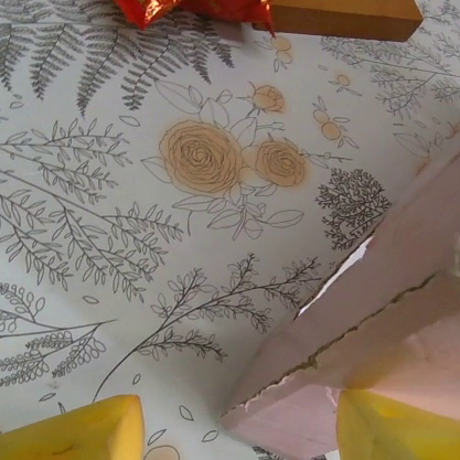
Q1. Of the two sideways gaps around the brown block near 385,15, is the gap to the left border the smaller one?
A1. No.

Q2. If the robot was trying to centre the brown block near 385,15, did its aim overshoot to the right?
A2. No.

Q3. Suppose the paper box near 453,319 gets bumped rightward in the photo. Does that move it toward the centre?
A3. No.

